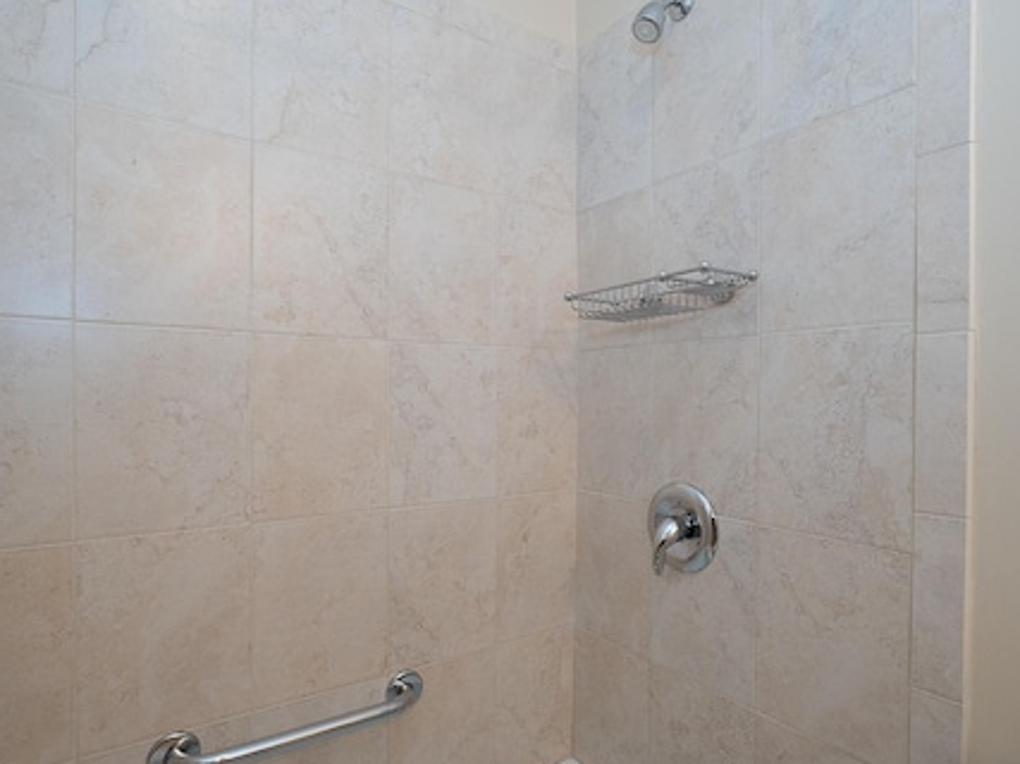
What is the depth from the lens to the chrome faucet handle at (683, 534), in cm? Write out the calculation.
Opposite edges: (683, 482), (683, 573)
True span parallel to the image plane ≈ 17.8 cm
Apparent span = 573 − 482 = 91 px
Focal length ≈ 620 px
Depth = focal length × true span / apparent span = 620 × 17.8 / 91 = 121.3 cm
